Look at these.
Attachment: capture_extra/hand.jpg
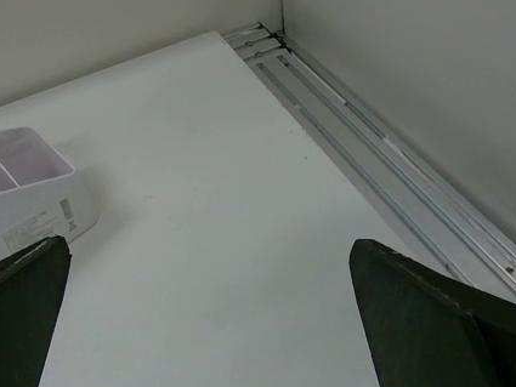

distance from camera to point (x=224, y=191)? 46.5 centimetres
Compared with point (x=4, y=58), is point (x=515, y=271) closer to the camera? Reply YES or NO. YES
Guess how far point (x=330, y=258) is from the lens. 41.2 centimetres
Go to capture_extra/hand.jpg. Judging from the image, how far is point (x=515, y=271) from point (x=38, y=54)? 55.4 centimetres
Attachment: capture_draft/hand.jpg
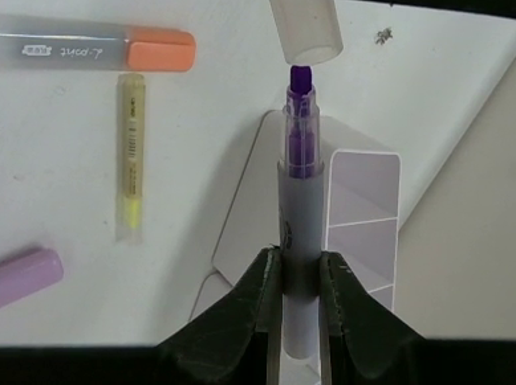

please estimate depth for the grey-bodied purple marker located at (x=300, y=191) 12.0 centimetres
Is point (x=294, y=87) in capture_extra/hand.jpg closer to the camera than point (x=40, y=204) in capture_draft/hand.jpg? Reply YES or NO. NO
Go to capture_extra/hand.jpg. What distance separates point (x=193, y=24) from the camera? 63.6 centimetres
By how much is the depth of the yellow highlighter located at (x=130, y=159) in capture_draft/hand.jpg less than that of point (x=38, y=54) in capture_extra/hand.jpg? 23.5 centimetres
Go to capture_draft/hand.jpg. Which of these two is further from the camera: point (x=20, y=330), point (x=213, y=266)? Point (x=213, y=266)
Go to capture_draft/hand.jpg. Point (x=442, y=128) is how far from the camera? 59.0 centimetres
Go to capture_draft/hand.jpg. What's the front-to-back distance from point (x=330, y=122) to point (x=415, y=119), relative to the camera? 11.9 centimetres
